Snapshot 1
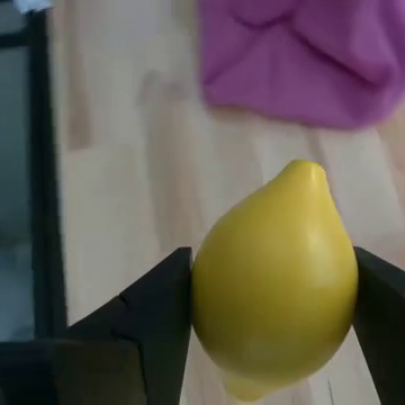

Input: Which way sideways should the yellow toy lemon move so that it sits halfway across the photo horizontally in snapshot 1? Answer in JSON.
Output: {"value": "left"}
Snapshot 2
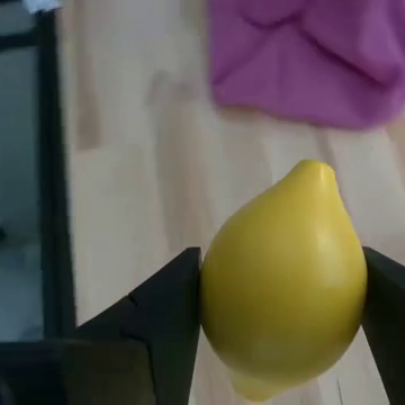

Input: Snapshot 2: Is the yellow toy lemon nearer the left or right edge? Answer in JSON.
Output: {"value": "right"}
